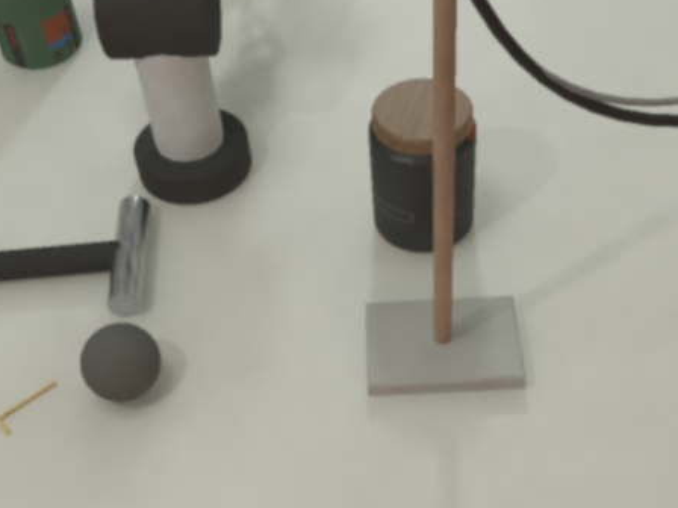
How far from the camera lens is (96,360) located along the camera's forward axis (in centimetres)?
72.7

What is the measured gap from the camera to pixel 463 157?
77.8cm

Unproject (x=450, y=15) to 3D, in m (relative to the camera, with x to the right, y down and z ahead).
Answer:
(0.059, -0.127, 0.553)

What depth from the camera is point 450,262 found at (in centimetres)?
69.6

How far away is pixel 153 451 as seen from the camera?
0.733 meters

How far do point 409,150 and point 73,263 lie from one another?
28.5cm

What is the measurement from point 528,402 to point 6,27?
62.1 centimetres

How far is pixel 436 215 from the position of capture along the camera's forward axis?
66.5 centimetres

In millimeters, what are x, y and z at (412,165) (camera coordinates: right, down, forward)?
(54, -66, 768)

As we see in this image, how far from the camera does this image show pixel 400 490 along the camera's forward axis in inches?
27.45

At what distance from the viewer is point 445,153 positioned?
2.045 feet

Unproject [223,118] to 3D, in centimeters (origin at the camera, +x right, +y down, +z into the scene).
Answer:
(-10.2, -12.0, 92.3)

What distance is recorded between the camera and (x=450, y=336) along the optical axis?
29.77 inches

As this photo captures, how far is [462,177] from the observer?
0.791m
